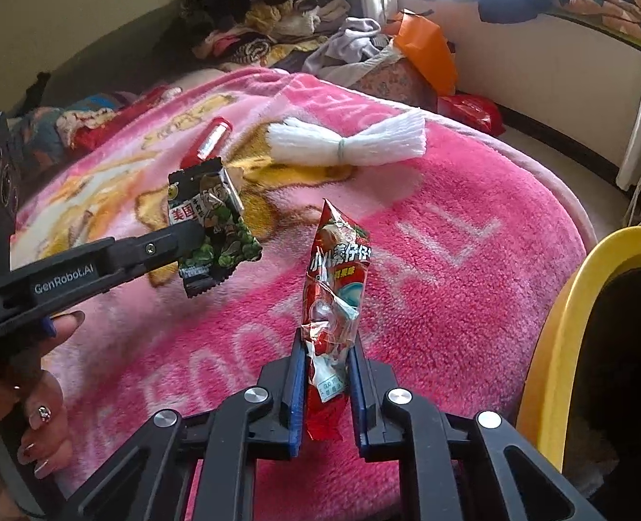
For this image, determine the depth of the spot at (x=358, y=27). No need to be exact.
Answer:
108 cm
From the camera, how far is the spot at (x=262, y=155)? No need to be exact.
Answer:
30 cm
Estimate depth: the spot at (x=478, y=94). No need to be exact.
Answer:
120 cm
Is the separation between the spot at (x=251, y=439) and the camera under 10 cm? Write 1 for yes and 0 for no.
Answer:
1
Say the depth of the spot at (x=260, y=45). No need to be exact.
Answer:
128 cm
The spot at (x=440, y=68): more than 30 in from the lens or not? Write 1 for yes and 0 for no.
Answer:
1
